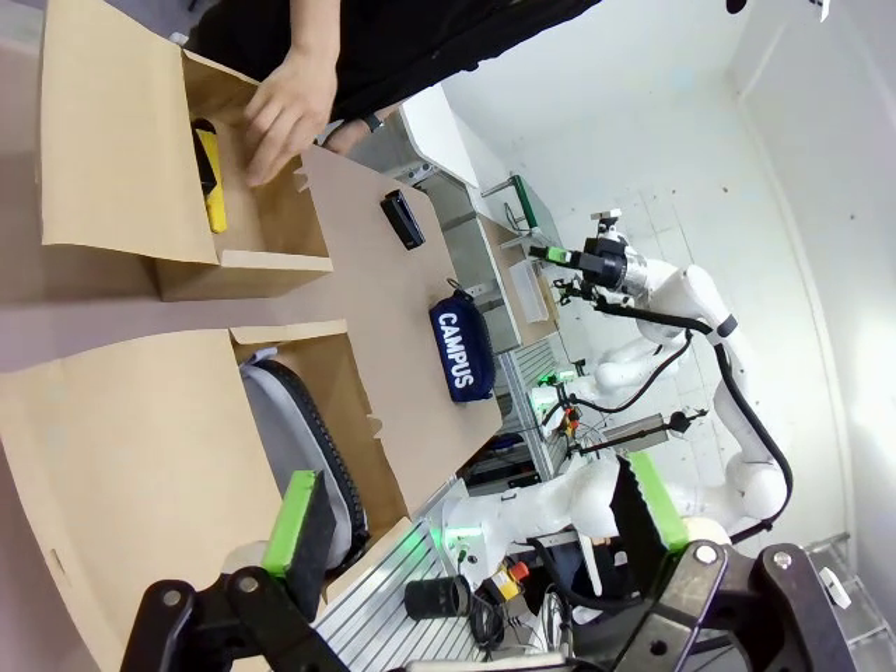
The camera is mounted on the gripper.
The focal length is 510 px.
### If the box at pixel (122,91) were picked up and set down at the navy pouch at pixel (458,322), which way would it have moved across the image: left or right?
right

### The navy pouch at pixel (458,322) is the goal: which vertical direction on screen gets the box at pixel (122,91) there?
down

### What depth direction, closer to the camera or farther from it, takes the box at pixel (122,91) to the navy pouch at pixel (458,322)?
farther

